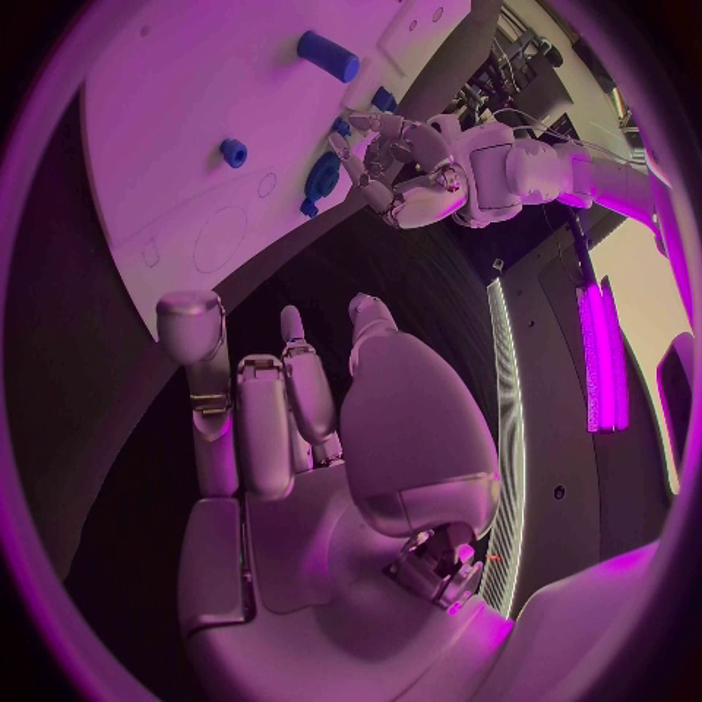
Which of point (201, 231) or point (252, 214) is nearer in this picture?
point (201, 231)

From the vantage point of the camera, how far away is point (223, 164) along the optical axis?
9.5 cm

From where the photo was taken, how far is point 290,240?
31.9cm

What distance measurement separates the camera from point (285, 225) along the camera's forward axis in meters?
0.258

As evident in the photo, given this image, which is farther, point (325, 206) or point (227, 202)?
point (325, 206)

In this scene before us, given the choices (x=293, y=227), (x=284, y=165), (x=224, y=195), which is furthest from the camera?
(x=293, y=227)

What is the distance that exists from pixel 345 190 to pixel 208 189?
0.322 meters

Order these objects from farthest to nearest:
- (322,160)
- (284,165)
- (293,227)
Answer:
1. (293,227)
2. (322,160)
3. (284,165)

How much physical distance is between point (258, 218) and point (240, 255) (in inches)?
1.67

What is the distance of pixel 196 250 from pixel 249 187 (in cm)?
6.4

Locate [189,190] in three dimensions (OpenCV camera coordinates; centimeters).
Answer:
(-9.8, -8.0, 8.5)

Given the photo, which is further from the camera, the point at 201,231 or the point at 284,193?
the point at 284,193

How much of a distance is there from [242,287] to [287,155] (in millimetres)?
172

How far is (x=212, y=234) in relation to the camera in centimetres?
13.9

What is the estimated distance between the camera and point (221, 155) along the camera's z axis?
3.41 inches

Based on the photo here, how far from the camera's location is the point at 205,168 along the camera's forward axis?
0.085 m

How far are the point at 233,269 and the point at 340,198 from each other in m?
0.258

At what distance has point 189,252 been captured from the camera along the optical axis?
0.125 m

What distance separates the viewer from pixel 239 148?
0.264 ft

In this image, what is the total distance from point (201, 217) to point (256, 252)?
0.406ft

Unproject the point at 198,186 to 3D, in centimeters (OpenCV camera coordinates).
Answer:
(-9.5, -8.4, 8.9)

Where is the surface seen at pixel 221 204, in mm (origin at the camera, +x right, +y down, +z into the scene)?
(-101, -96, 125)

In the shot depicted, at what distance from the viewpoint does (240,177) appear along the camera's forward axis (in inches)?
4.71
